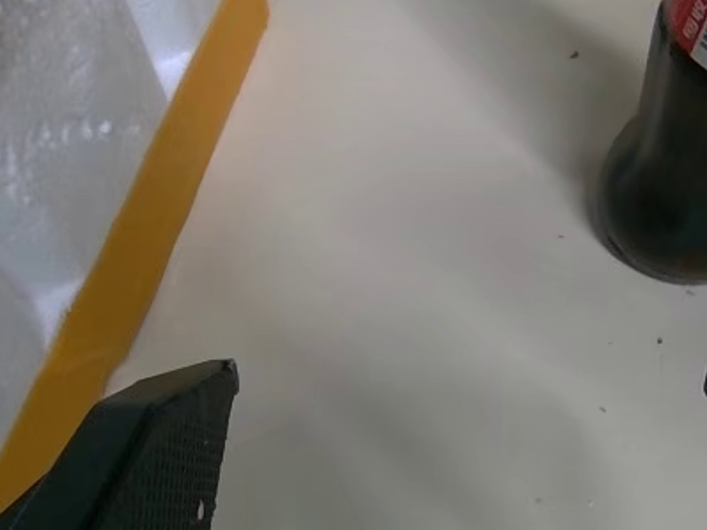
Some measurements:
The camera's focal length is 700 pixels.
[request] Calculate the distance from the point at column 101, row 344 to the point at column 48, row 319.
A: 91 mm
B: 185 mm
C: 22 mm
D: 45 mm
[reply] C
[request] Please estimate how far the point at column 263, row 61 lies from the point at column 413, row 523.
A: 106 mm
B: 177 mm
[reply] B
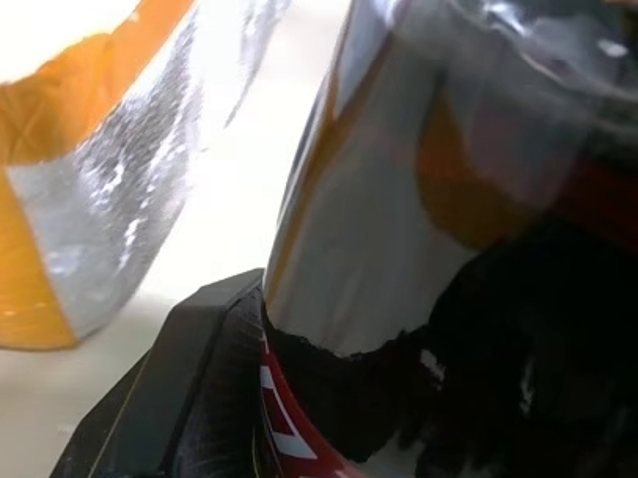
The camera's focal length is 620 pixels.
[request] Calculate the distance from the point at column 25, row 176 to the point at column 79, row 316.
A: 58 mm
B: 88 mm
[reply] A
[request] Please estimate how far the point at column 250, row 57 lies from the point at column 161, row 85.
A: 100 mm
B: 25 mm
C: 50 mm
[reply] A
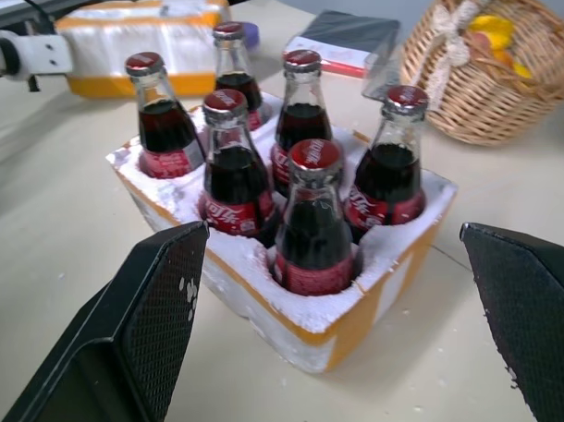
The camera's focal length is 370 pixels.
[request] Calculate the distance from the point at column 495, row 78 to the point at column 327, row 372.
A: 543 mm
B: 335 mm
C: 206 mm
[reply] B
[request] Please estimate how far the point at column 285, row 380 lies from the point at column 99, row 8.
A: 589 mm
B: 323 mm
[reply] A
